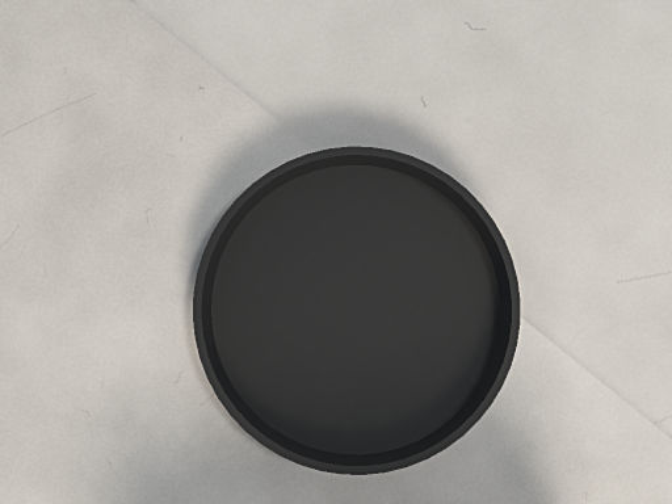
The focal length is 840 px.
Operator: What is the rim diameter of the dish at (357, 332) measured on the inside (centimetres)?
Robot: 9.2 cm.
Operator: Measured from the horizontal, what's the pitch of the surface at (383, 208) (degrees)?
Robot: 0 degrees.
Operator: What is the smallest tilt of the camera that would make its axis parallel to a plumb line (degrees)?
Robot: 3 degrees.
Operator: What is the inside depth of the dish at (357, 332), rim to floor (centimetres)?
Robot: 1.3 cm.
